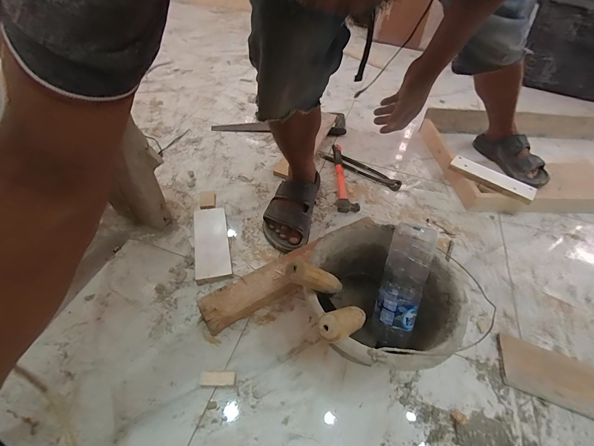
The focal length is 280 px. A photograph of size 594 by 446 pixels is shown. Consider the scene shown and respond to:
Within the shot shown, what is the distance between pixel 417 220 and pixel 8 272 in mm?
743

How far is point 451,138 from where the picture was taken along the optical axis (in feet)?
3.16

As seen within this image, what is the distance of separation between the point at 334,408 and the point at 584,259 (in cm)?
70.6

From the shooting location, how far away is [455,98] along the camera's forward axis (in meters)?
1.25

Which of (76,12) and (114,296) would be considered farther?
(114,296)

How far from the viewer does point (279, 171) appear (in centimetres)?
79.8

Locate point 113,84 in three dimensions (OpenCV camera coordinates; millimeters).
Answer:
(-124, -93, 192)

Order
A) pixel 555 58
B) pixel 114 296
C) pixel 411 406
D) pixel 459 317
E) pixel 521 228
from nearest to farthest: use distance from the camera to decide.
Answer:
pixel 459 317, pixel 411 406, pixel 114 296, pixel 521 228, pixel 555 58

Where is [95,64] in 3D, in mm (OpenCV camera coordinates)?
(-126, -99, 178)

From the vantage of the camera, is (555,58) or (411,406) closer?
(411,406)

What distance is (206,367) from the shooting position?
47.3 cm

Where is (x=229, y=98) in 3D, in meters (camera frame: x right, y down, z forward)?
(-0.256, -0.468, 1.070)

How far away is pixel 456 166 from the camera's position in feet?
2.63

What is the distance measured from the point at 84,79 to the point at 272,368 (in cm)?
46.2

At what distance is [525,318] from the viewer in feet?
1.85

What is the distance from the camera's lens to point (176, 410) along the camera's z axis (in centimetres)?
43.1

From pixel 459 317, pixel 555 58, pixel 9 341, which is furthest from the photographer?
pixel 555 58

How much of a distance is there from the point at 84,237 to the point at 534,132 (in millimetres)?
1408

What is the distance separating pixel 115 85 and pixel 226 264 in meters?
0.43

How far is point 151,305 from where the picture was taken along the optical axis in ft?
1.75

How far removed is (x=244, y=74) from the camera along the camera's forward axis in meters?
1.22

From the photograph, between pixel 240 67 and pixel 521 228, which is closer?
pixel 521 228

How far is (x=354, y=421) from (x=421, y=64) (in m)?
0.60
